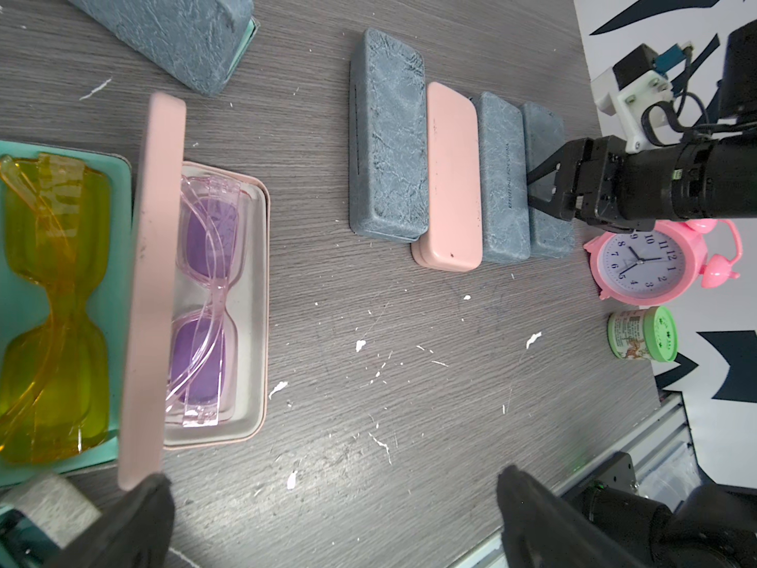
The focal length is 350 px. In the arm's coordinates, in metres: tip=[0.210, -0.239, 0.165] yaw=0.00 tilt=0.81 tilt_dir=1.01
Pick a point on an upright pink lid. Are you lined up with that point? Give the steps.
Upright pink lid: at (153, 279)
Spot straight below the gripper: (220, 424)
Offset right in the image ≈ -0.047 m
Offset up in the image ≈ 0.066 m
Image right, in the arm's axes = (cos(yaw), sin(yaw)) = (cos(0.00), sin(0.00)) = (1.000, 0.000)
Image up, in the arm's axes = (-sin(yaw), cos(yaw)) = (0.000, 1.000)
Move = offset right × image right + offset up × image up = -0.047 × (1.000, 0.000) + 0.066 × (0.000, 1.000) = (-0.047, 0.066) m
New position = tip + move = (0.210, -0.239) + (-0.047, 0.066) = (0.163, -0.173) m
Distance to move = √((-0.047)² + 0.066²) = 0.081 m
Lined up (within 0.02 m)? 0.081 ≥ 0.02, so no
